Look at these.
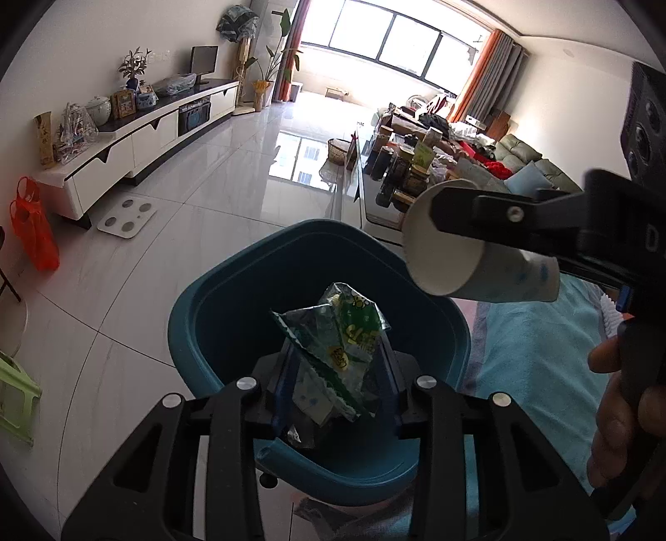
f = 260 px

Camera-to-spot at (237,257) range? 189 mm.
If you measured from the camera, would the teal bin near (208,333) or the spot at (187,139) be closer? The teal bin near (208,333).
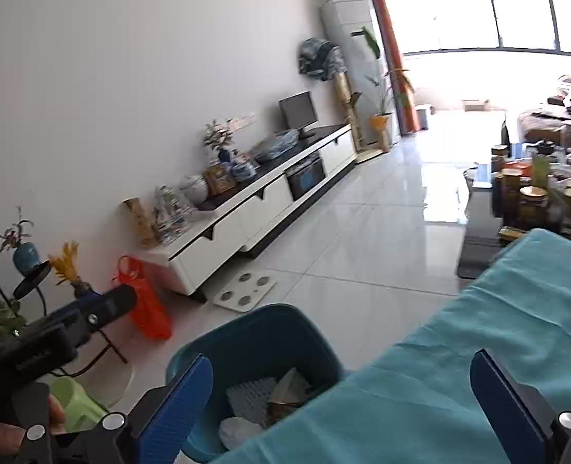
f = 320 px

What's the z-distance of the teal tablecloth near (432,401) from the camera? 183 mm.
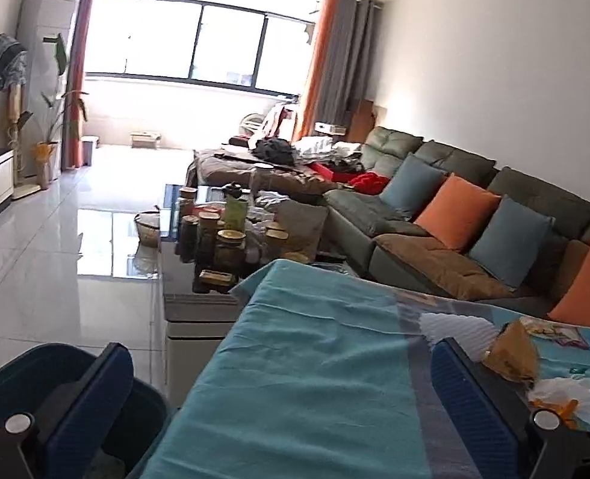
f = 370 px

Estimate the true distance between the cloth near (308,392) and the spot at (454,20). 3322 mm.
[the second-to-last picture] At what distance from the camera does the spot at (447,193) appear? 2006 mm.
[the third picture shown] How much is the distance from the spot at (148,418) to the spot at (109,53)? 5152 mm.
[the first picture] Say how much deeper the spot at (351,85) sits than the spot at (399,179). 2819 mm.
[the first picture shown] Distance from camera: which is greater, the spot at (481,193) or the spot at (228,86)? The spot at (228,86).
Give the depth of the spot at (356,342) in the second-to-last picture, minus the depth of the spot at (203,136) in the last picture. -3688 mm.
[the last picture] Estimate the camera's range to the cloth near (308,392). 314 mm.
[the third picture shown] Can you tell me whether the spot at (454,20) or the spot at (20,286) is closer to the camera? The spot at (20,286).
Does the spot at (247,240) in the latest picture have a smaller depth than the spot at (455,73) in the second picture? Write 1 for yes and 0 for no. 1
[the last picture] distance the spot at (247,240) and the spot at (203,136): 4019 mm.
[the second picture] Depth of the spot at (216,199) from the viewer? 1869 mm.
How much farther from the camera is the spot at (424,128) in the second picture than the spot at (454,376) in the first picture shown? 3416 mm.
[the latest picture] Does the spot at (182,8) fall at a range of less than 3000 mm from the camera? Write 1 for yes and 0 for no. 0
